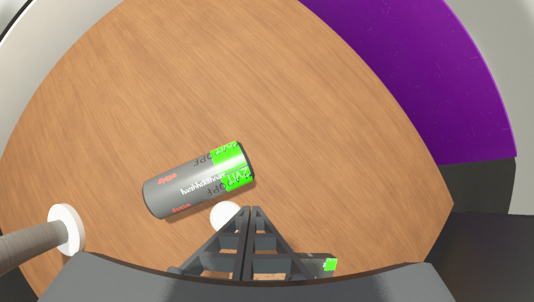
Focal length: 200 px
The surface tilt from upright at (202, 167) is 66 degrees.
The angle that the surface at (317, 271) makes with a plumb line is 90 degrees.
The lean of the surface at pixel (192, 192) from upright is 66 degrees.
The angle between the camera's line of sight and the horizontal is 79 degrees.
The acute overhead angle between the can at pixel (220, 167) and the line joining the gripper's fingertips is 24 degrees.
